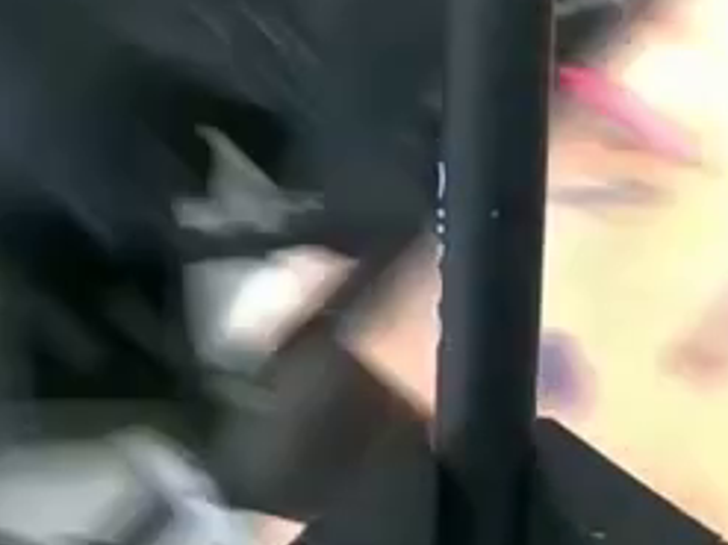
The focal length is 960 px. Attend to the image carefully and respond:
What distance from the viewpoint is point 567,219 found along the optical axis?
1.818ft

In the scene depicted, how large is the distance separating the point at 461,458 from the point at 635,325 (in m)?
0.388

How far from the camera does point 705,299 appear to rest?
42.8cm

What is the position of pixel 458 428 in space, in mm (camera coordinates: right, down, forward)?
(9, 15, 90)

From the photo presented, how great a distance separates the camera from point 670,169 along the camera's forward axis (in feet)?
1.633

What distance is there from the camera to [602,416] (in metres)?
0.442

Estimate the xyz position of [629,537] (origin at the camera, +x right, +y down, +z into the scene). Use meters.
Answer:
(0.021, 0.021, 0.074)

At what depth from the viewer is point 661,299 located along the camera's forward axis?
1.481ft

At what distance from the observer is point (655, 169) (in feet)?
1.664

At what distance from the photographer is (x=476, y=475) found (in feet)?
0.295

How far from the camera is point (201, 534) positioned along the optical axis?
2.392 ft

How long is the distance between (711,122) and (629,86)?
8.9 centimetres

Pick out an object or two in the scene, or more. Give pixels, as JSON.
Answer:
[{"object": "black pen", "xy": [493, 145]}]
